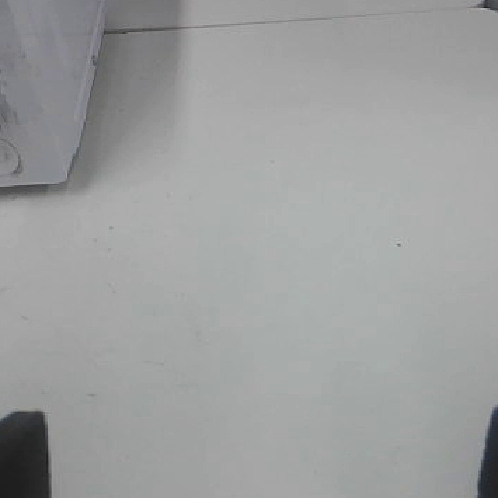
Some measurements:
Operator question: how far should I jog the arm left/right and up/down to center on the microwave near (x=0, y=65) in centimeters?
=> Shift 16.1 centimeters left and 3.8 centimeters up.
